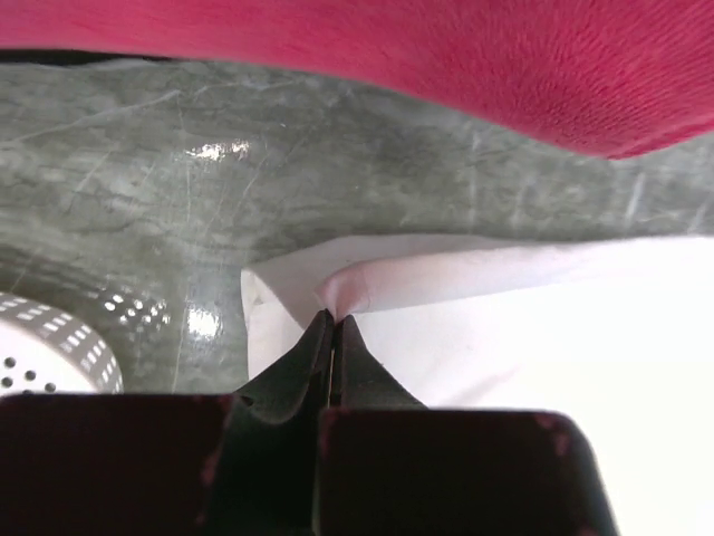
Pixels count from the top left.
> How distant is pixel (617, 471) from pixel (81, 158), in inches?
17.3
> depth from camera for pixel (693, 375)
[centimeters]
34.8
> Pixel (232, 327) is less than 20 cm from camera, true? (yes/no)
No.
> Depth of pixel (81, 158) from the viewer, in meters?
0.227
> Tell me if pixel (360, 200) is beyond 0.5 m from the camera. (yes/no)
No.
